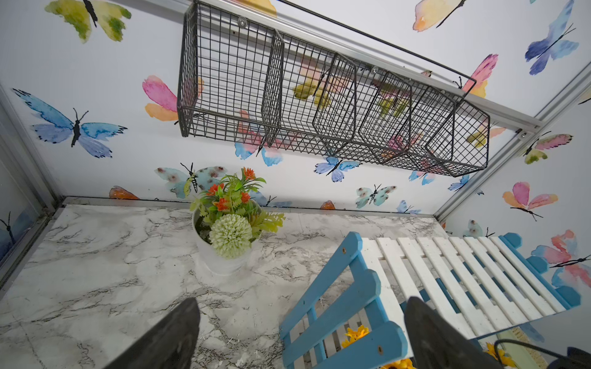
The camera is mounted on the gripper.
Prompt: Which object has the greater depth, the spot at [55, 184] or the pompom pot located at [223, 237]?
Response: spot at [55, 184]

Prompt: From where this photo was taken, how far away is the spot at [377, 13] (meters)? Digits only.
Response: 0.359

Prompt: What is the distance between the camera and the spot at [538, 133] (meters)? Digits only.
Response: 0.622

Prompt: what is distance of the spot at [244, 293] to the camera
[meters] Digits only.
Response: 0.417

